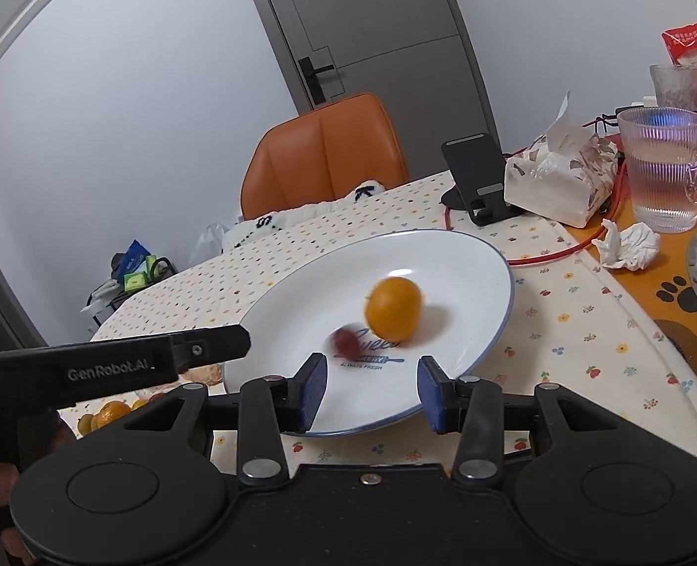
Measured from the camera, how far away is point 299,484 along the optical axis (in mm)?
55

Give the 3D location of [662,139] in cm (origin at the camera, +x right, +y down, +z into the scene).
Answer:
(24.7, -11.4, 19.5)

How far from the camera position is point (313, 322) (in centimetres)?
30.5

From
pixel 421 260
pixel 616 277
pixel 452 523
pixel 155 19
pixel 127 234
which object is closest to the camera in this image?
pixel 452 523

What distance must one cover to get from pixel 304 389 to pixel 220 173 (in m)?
1.83

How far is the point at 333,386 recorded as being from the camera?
0.778ft

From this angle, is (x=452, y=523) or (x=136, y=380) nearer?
(x=452, y=523)

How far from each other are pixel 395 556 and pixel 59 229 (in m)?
2.61

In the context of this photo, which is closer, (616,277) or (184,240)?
(616,277)

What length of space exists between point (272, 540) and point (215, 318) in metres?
0.39

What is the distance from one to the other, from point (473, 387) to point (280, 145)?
913mm

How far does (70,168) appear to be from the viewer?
1637 mm

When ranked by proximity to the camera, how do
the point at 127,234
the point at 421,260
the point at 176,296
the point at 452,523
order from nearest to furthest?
the point at 452,523, the point at 421,260, the point at 176,296, the point at 127,234

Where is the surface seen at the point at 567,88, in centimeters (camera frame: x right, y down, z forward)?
(65.2, -58.7, 85.0)

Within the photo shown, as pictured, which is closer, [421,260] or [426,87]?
[421,260]

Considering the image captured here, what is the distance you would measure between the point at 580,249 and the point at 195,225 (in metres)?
1.91

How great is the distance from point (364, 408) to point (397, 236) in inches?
6.15

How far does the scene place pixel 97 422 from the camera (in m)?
0.26

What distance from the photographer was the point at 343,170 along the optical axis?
84.6 cm

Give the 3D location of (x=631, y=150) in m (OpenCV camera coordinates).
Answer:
(0.236, -0.111, 0.228)

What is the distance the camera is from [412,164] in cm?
171.2

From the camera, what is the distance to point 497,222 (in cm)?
34.7

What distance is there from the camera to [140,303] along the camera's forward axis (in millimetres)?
583
